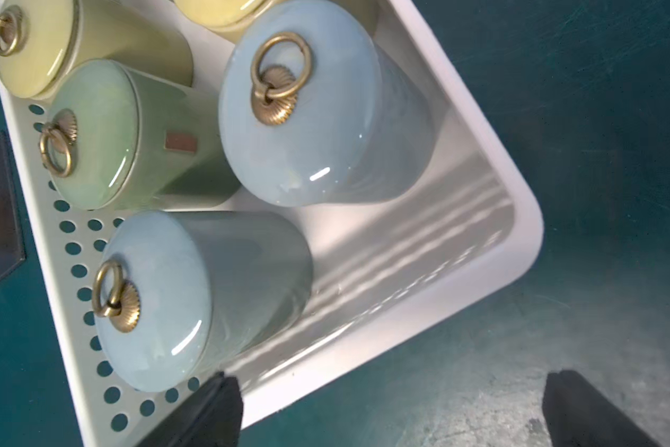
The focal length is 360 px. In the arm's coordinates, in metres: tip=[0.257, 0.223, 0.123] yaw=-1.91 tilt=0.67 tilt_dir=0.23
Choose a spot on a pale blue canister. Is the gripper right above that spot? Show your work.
Pale blue canister: at (316, 104)
Where the gripper would land: (468, 314)
Error right in the picture ≈ -0.042 m
Error up in the picture ≈ 0.089 m
Picture right, in the arm's axes = (cos(yaw), sin(yaw)) = (cos(-1.91), sin(-1.91)) = (-0.333, -0.943)
Picture up, in the arm's axes = (-sin(yaw), cos(yaw)) = (0.943, -0.333)
Move = error right * picture right + error up * picture up = -0.042 * (-0.333, -0.943) + 0.089 * (0.943, -0.333) = (0.098, 0.010) m
New position = tip + move = (0.257, 0.223) + (0.098, 0.010) = (0.355, 0.233) m
Length of the move = sqrt(0.098^2 + 0.010^2) = 0.099 m
Lined up (within 0.02 m)? 0.099 >= 0.02, so no
